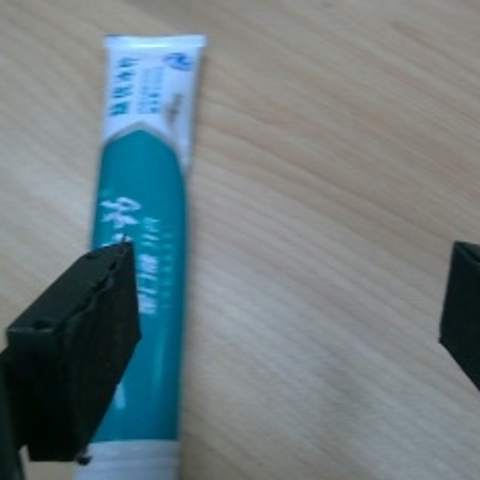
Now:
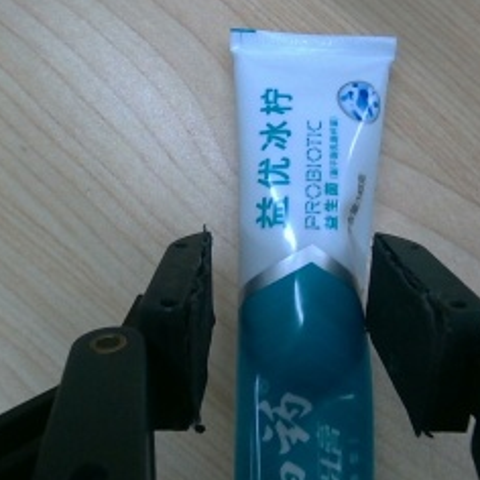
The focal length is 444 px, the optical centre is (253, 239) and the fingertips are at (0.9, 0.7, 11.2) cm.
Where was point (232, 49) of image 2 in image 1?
[106, 46]
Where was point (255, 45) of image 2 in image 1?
[120, 44]
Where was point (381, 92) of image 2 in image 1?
[194, 59]
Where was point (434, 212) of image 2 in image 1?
[237, 127]
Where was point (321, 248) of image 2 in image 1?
[147, 121]
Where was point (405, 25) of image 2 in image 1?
[217, 36]
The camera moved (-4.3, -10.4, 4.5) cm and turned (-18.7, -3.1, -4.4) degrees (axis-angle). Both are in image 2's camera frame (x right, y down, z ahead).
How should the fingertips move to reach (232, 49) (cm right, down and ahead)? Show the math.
Same point in image 1: (106, 46)
Lens distortion: small
Without the rotation = (106, 46) rotated by (18.7, 3.1, 4.4) degrees = (126, -171)
Disparity in y = -171 - 49 = -220 px
Pixels from centre = -171 - 239 = -410 px
Depth = (focal length · move down - pixels from centre · move ahead) / disparity = (444 · (-10.4) - (-410) · 4.5) / (-220) = (-4617.6 - (-1845)) / (-220) = -2772.6 / (-220) = 12.6 cm
Right of the camera = (x - centre x) · depth / focal length = (232 - 253) · 12.6 / 444 = -0.6 cm
Down from the camera = (y - centre y) · depth / focal length = (49 - 239) · 12.6 / 444 = -5.4 cm
Offset = (right, down, depth) - fingertips = (-0.6, -5.4, 12.6) - (0.9, 0.7, 11.2) = (-1.5, -6.1, 1.4) cm
Would the fingertips close on that exact spot? no
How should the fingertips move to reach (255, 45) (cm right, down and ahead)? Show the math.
Same point in image 1: (120, 44)
Lens distortion: small
Without the rotation = (120, 44) rotated by (18.7, 3.1, 4.4) degrees = (142, -173)
Disparity in y = -173 - 45 = -218 px
Pixels from centre = -173 - 239 = -412 px
Depth = (focal length · move down - pixels from centre · move ahead) / disparity = (444 · (-10.4) - (-412) · 4.5) / (-218) = (-4617.6 - (-1854)) / (-218) = -2763.6 / (-218) = 12.7 cm
Right of the camera = (x - centre x) · depth / focal length = (255 - 253) · 12.7 / 444 = 0.1 cm
Down from the camera = (y - centre y) · depth / focal length = (45 - 239) · 12.7 / 444 = -5.5 cm
Offset = (right, down, depth) - fingertips = (0.1, -5.5, 12.7) - (0.9, 0.7, 11.2) = (-0.8, -6.2, 1.5) cm
Would the fingertips close on that exact spot? no
